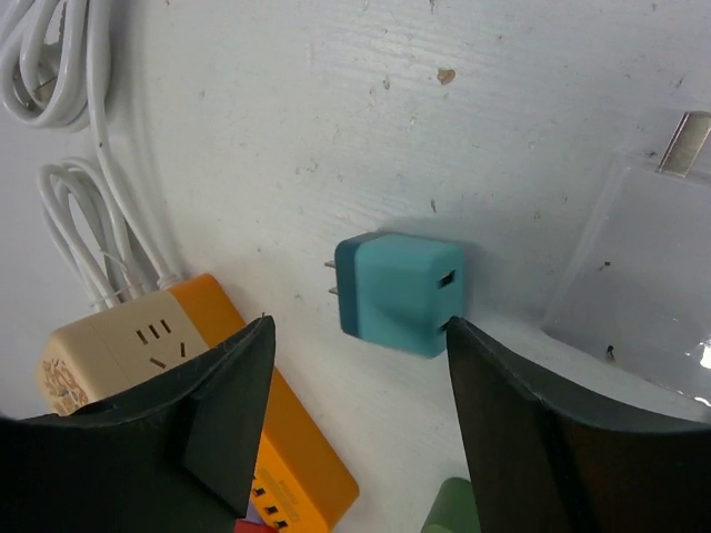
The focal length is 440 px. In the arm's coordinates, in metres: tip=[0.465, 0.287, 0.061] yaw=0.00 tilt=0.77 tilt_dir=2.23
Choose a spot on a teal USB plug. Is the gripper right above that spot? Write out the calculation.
Teal USB plug: at (401, 282)
Going straight down, the gripper lands at: (383, 310)
Offset right in the image ≈ 0.008 m
Offset up in the image ≈ 0.013 m
Image right, in the arm's axes = (cos(yaw), sin(yaw)) = (cos(0.00), sin(0.00)) = (1.000, 0.000)
Image up, in the arm's axes = (-sin(yaw), cos(yaw)) = (0.000, 1.000)
Move = offset right · image right + offset up · image up = 0.008 · (1.000, 0.000) + 0.013 · (0.000, 1.000) = (0.008, 0.013) m
New position = tip + move = (0.465, 0.287) + (0.008, 0.013) = (0.473, 0.300) m
Length of the move = √(0.008² + 0.013²) = 0.015 m
Lined up (within 0.02 m)? 0.015 < 0.02, so yes
